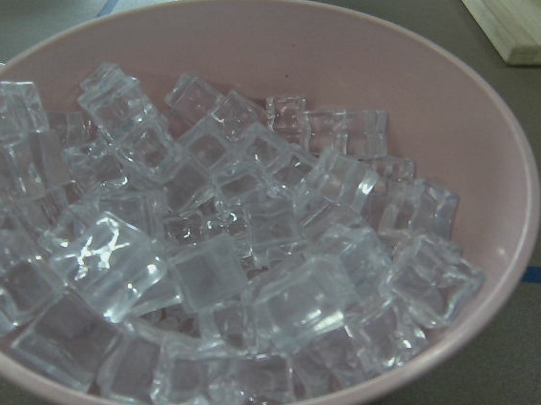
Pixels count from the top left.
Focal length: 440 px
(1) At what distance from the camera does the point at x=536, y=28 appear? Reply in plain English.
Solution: Measured from the camera, the point at x=536, y=28 is 376mm away.
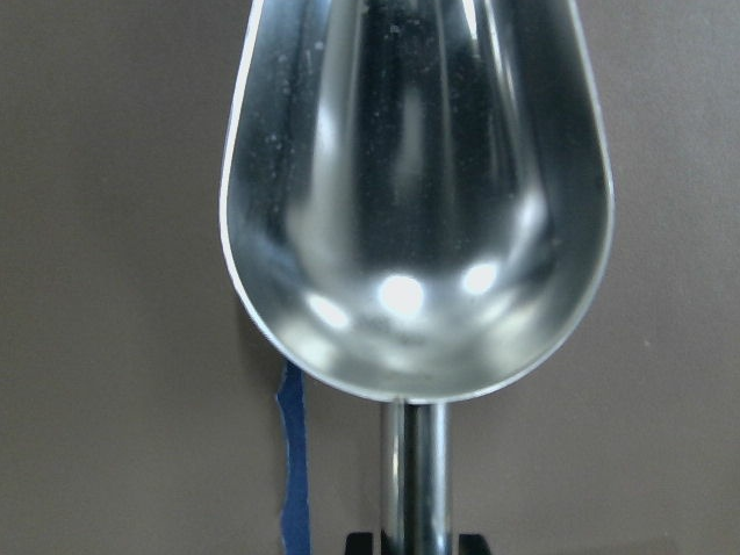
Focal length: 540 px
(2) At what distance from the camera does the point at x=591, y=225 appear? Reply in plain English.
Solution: Measured from the camera, the point at x=591, y=225 is 148mm away.
